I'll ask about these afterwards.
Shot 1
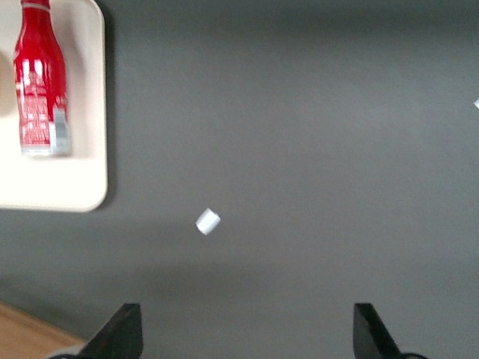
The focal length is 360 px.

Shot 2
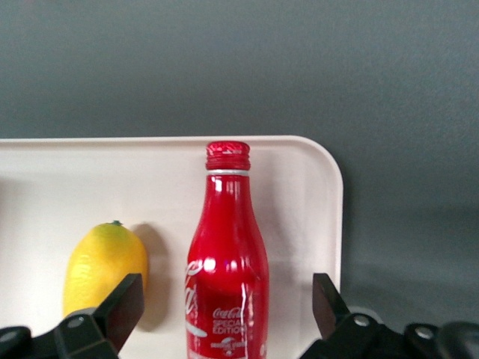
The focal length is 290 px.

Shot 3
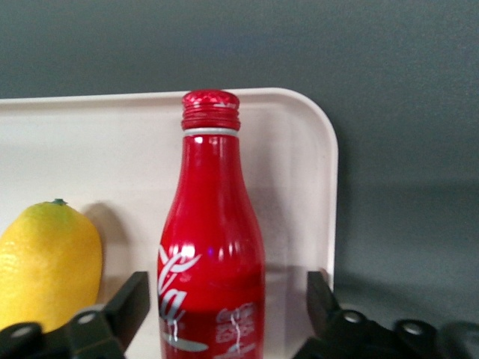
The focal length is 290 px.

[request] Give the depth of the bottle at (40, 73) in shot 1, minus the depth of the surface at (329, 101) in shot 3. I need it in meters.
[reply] 0.266 metres.
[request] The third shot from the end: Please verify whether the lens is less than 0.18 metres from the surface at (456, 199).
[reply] No.
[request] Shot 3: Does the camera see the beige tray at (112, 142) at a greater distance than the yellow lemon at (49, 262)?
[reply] Yes.
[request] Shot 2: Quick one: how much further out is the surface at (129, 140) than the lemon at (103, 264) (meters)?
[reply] Approximately 0.051 metres.
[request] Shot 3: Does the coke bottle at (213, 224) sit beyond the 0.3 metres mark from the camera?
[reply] No.
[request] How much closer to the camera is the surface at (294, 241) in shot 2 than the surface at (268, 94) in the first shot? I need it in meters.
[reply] 0.247 metres.
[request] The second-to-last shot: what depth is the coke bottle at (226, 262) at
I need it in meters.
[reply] Approximately 0.158 metres.
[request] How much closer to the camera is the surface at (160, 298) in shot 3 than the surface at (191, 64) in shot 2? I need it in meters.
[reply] 0.099 metres.
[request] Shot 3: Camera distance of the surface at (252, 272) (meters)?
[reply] Approximately 0.130 metres.
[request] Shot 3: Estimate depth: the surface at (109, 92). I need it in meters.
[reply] Approximately 0.190 metres.
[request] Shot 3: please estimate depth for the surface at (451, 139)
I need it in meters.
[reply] Approximately 0.150 metres.
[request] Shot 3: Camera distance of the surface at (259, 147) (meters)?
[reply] Approximately 0.169 metres.
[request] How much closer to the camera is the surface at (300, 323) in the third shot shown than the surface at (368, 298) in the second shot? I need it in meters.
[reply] 0.027 metres.
